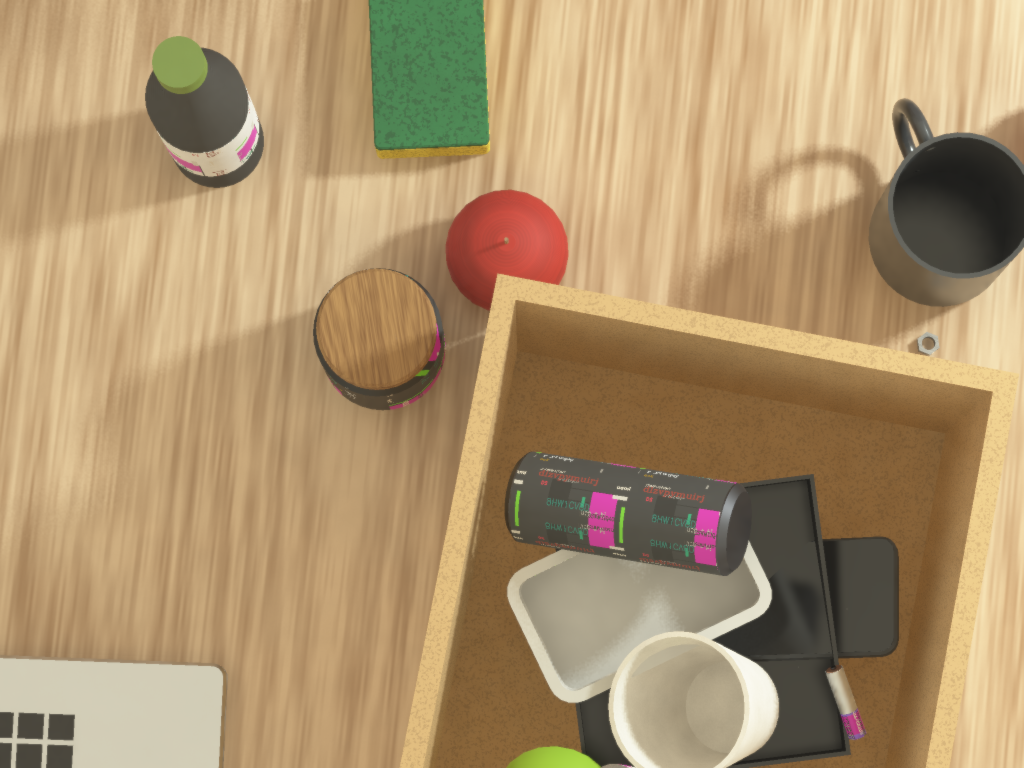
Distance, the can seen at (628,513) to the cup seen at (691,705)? From the can seen at (628,513) to the cup seen at (691,705) it is 15 cm.
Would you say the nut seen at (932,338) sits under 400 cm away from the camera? Yep.
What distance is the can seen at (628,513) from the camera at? The z-distance from the camera to the can seen at (628,513) is 185 cm.
